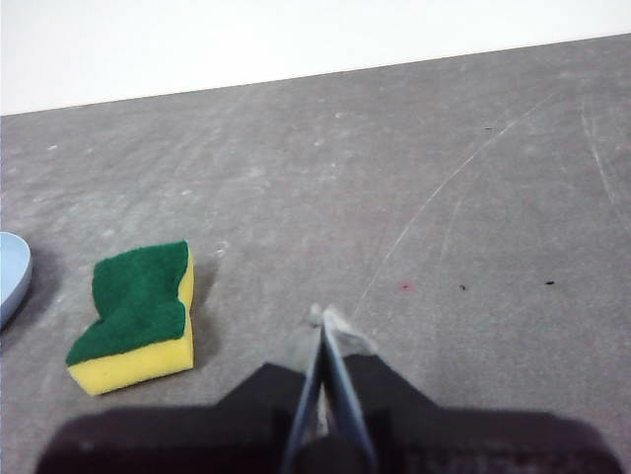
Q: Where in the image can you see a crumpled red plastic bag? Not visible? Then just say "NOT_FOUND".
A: NOT_FOUND
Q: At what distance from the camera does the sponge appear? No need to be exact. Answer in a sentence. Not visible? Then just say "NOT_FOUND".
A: The depth of the sponge is 27 cm.
